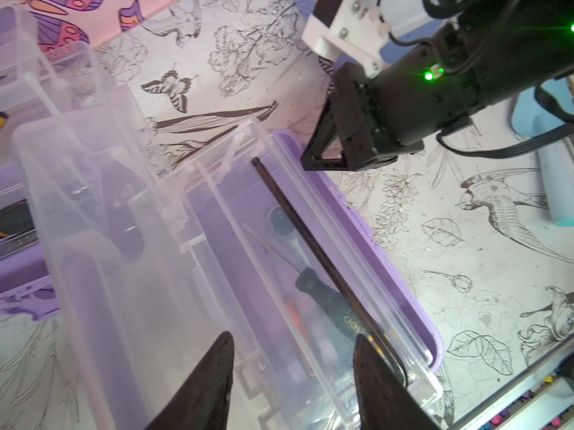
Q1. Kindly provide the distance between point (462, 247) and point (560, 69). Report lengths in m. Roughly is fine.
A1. The distance separating point (462, 247) and point (560, 69) is roughly 0.22 meters.

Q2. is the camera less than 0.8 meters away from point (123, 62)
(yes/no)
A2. yes

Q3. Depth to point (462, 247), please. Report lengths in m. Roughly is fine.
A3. The z-distance from the camera to point (462, 247) is 0.29 meters.

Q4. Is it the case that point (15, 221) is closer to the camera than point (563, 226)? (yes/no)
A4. no

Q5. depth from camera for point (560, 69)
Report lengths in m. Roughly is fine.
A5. Point (560, 69) sits 0.12 meters from the camera.

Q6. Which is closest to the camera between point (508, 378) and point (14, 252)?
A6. Of the two, point (508, 378) and point (14, 252), the one nearest the camera is point (508, 378).

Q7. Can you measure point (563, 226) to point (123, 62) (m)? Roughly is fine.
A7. The distance separating point (563, 226) and point (123, 62) is roughly 0.68 meters.

